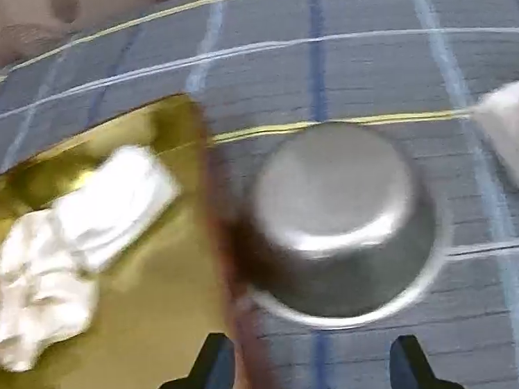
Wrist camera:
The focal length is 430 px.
With the gold tray at column 165, row 294 as the reference, the white cloth at column 53, row 249 lies to the left in the picture.
In the image, the gold tray at column 165, row 294 is, relative to the steel bowl at column 343, row 231, on the left.
Toward the gold tray at column 165, row 294, the steel bowl at column 343, row 231 must move in the image in this vertical direction: down.
